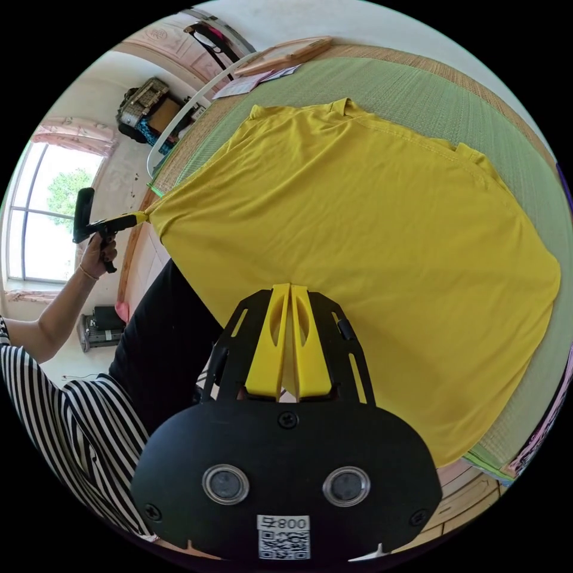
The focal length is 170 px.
what is distance of the spot at pixel (206, 226) to the camera
Reply in plain English.
The spot at pixel (206, 226) lies at roughly 0.270 meters from the camera.

What depth does the camera see the spot at pixel (372, 298) at? Reply in plain English.
In camera coordinates, the spot at pixel (372, 298) has a depth of 0.171 meters.

Which is the far one, the spot at pixel (142, 233) or the spot at pixel (427, 236)? Reply in plain English.
Between the spot at pixel (142, 233) and the spot at pixel (427, 236), the more distant from the lens is the spot at pixel (142, 233).

Which sits further from the lens, the spot at pixel (391, 253) or the spot at pixel (166, 228)? Reply in plain English.
Of the spot at pixel (166, 228) and the spot at pixel (391, 253), the one farther from the camera is the spot at pixel (166, 228).

